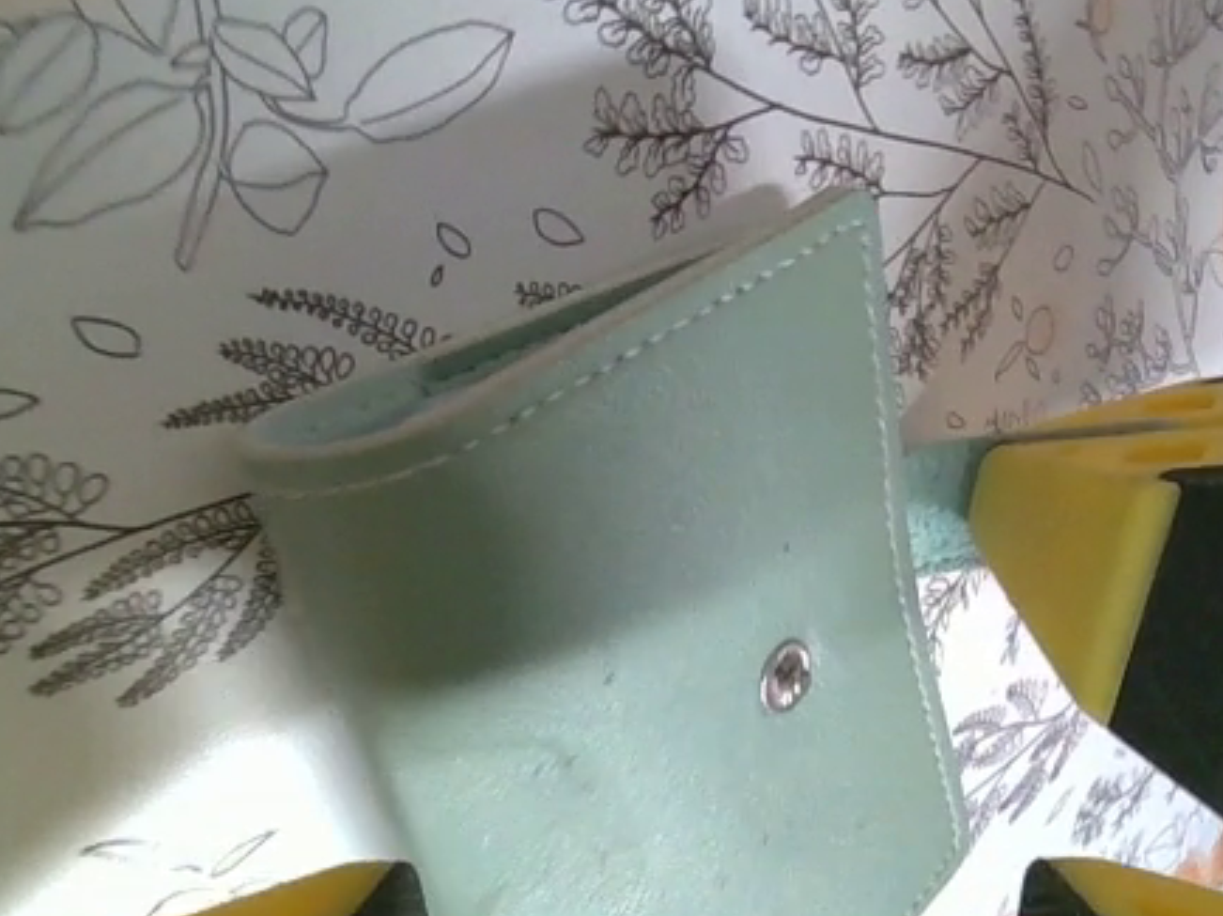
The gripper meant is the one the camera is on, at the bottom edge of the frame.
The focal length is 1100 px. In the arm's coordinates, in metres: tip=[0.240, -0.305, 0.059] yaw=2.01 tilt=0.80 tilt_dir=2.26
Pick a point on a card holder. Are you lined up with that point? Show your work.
Card holder: pixel (641, 708)
Going straight down, the gripper lands at: (548, 805)
Error right in the picture: about 0.011 m
Error up in the picture: about 0.008 m
Picture right, in the arm's axes = (cos(yaw), sin(yaw)) = (cos(2.01), sin(2.01)) = (-0.425, 0.905)
Picture up, in the arm's axes = (-sin(yaw), cos(yaw)) = (-0.905, -0.425)
Move = error right * picture right + error up * picture up = 0.011 * (-0.425, 0.905) + 0.008 * (-0.905, -0.425) = (-0.012, 0.007) m
Goal = tip + move = (0.240, -0.305) + (-0.012, 0.007) = (0.228, -0.298) m
Length of the move = sqrt((-0.012)^2 + 0.007^2) = 0.014 m
Lined up (within 0.02 m)? 0.014 < 0.02, so yes
